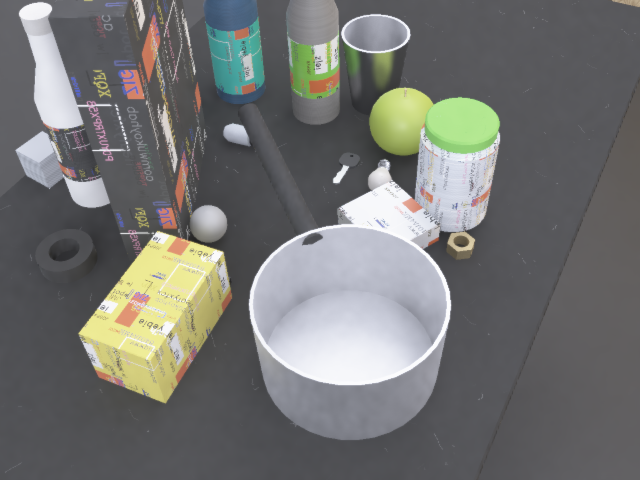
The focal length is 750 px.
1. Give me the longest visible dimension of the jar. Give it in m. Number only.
0.141
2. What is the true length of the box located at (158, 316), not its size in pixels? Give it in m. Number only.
0.148
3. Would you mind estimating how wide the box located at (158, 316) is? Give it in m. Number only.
0.098
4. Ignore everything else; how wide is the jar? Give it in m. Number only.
0.077
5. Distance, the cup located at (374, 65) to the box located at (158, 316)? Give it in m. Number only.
0.406
